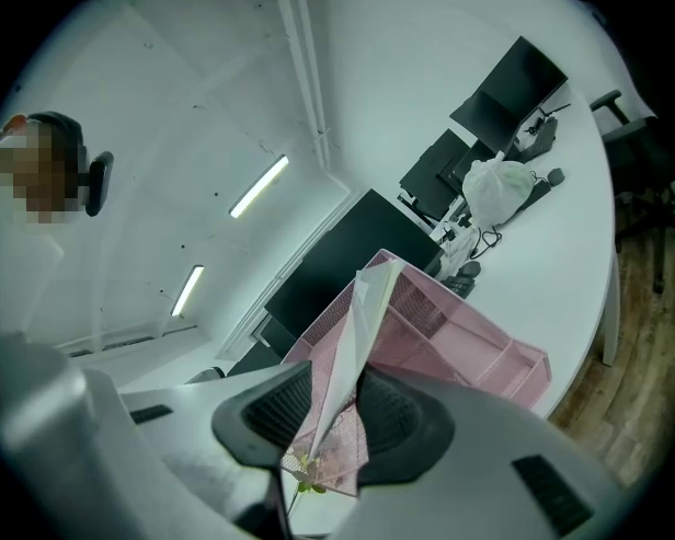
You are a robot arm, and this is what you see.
the camera and point x=252, y=248 less than 16 feet apart? True or false? Answer: True
which one is more distant point x=356, y=130 or point x=396, y=129 Answer: point x=356, y=130
Who's closer to the camera, point x=196, y=230 or point x=270, y=253? Answer: point x=196, y=230
What's the distance between point x=252, y=248 and point x=396, y=129? Give it in feet. Answer: 10.8
Find the distance between point x=193, y=217 and point x=340, y=124. Give it in feet. Answer: 9.0
